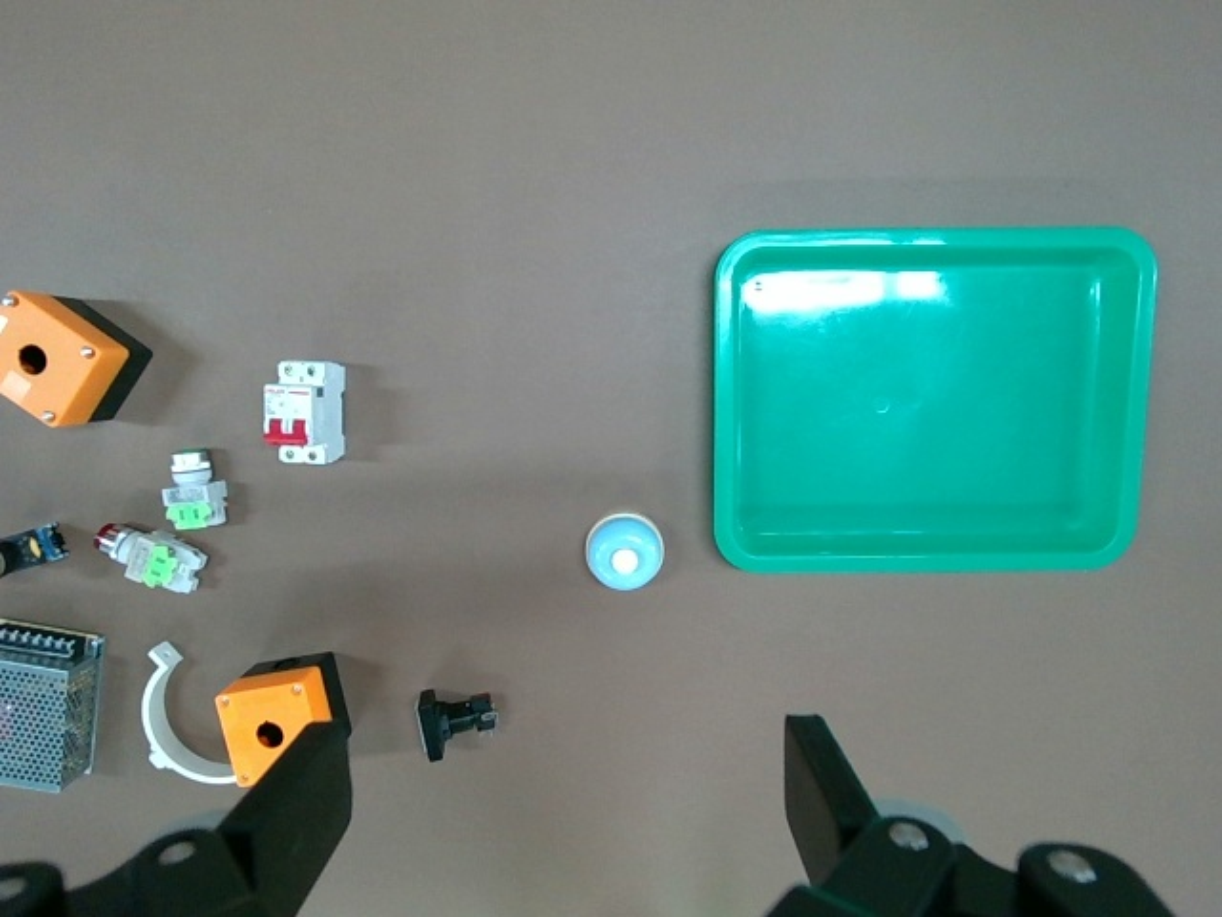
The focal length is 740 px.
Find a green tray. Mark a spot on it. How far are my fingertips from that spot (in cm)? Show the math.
Where the fingertips would meet: at (566, 730), depth ≈ 16.4 cm
Green tray: at (934, 551), depth ≈ 58.9 cm
Ahead = object depth - fingertip depth = 58.9 - 16.4 = 42.5 cm
Right of the fingertips ≈ 26.6 cm
Down from the fingertips ≈ 1.2 cm
Straight-line distance = √(ahead² + right² + down²) = √(42.5² + 26.6² + 1.2²) = 50.2 cm
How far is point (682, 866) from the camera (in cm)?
65.4
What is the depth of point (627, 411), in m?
0.600
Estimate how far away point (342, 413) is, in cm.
60.4
